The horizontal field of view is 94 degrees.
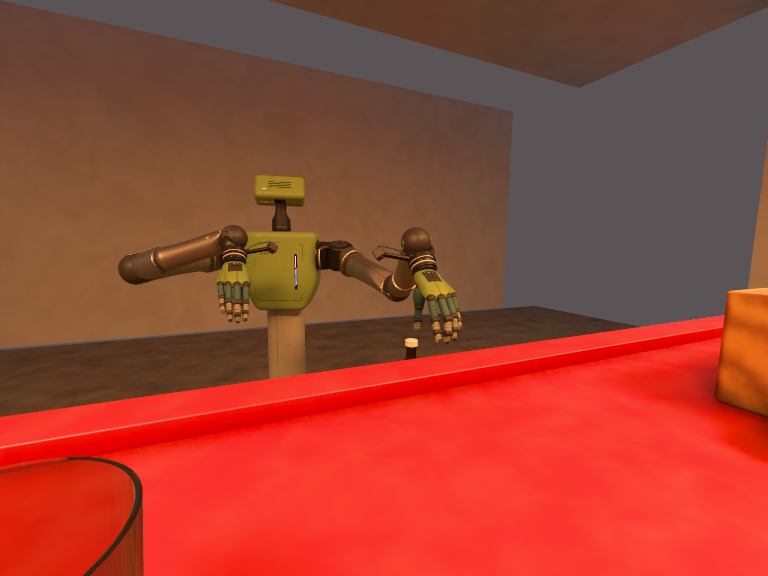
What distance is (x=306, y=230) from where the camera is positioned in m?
5.692

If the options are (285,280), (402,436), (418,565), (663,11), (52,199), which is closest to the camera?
(418,565)

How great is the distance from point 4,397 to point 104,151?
10.113 feet

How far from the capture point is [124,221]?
4691 millimetres

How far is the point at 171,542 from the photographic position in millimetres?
197

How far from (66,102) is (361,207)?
395.2 cm

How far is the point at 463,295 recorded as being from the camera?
7.131 metres

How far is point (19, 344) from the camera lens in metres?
4.390

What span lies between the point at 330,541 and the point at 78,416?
9.72 inches

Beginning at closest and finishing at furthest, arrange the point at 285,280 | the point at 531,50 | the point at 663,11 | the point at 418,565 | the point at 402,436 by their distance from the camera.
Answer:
the point at 418,565, the point at 402,436, the point at 285,280, the point at 663,11, the point at 531,50

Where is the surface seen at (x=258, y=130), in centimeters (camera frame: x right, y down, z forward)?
(-183.5, -230.3, 523.9)

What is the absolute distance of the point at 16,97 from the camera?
4.135 meters

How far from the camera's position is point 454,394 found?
1.305 feet

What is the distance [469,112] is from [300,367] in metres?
6.655

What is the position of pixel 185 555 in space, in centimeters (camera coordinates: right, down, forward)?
(-10.5, 14.1, 18.9)

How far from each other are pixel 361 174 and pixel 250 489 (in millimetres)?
6082

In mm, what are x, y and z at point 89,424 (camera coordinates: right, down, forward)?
(-234, 108, 284)

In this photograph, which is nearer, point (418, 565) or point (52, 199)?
point (418, 565)

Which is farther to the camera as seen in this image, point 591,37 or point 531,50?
point 531,50

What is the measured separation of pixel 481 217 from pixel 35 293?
6.931 m

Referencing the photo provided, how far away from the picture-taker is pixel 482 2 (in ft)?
12.949

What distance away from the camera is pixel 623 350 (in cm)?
54.5

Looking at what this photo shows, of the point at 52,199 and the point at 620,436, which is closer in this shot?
the point at 620,436
